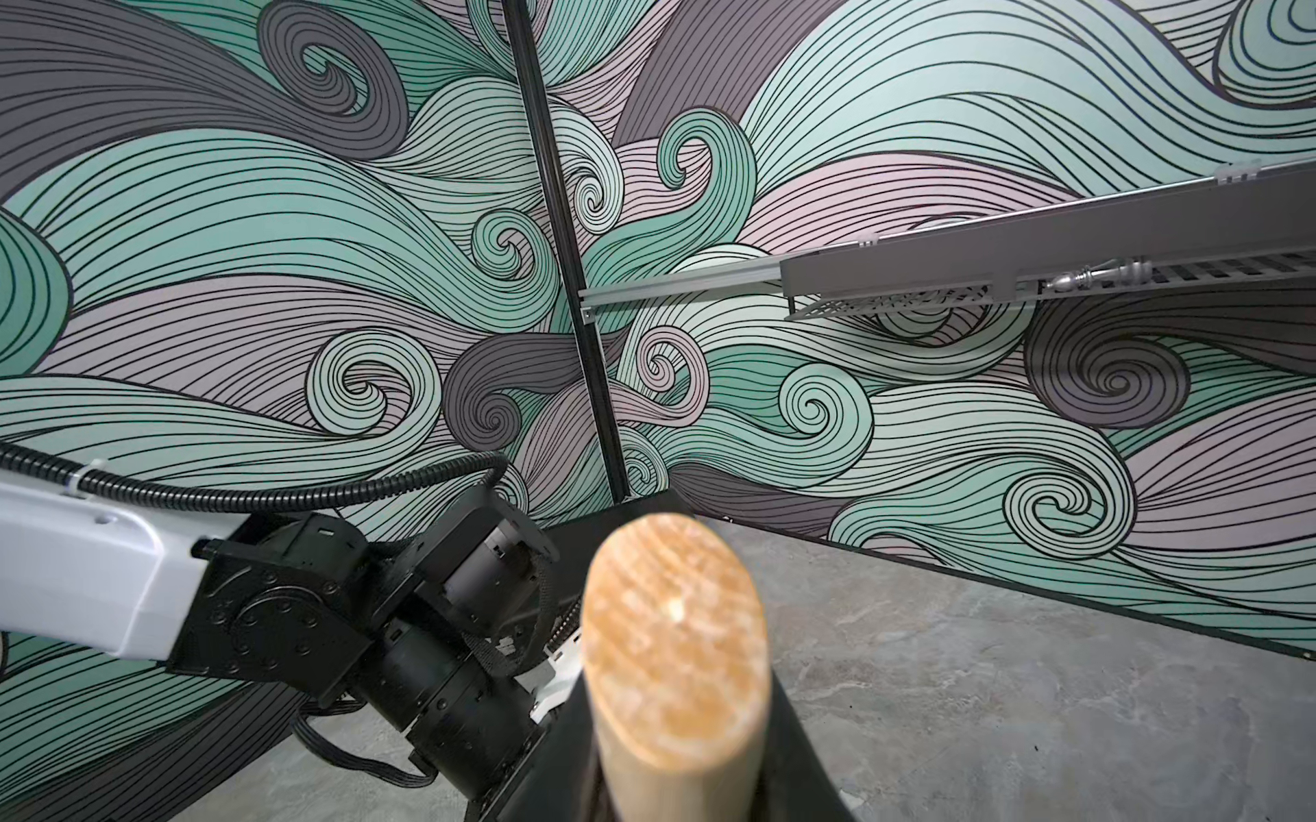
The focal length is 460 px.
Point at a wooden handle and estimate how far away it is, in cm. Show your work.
Location: (674, 631)
Endpoints: (583, 671), (769, 665)
Size in pixels = √((769 - 583)² + (671 - 665)²) = 186 px
Actual size ≈ 2.7 cm
Depth = focal length · actual size / size in pixels = 460 · 2.7 / 186 = 6.7 cm
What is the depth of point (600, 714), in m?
0.063
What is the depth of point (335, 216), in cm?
60.7
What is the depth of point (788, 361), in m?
0.692
